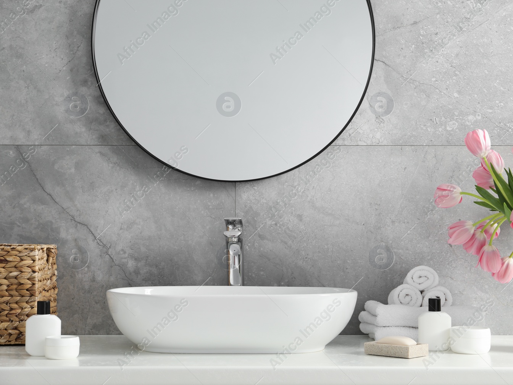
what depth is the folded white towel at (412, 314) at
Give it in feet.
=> Around 5.1 feet.
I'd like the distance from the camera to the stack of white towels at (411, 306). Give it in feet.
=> The camera is 5.2 feet from the stack of white towels at (411, 306).
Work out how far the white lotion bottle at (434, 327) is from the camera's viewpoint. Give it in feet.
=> About 4.8 feet from the camera.
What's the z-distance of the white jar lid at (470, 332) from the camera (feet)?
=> 4.7 feet or so.
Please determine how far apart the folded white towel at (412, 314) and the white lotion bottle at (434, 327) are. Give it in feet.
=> My estimate is 0.3 feet.
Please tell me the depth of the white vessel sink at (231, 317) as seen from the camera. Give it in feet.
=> That's 4.5 feet.
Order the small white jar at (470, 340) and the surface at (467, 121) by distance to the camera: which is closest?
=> Should be the small white jar at (470, 340).
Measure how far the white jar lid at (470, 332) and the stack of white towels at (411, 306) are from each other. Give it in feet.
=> My estimate is 0.6 feet.
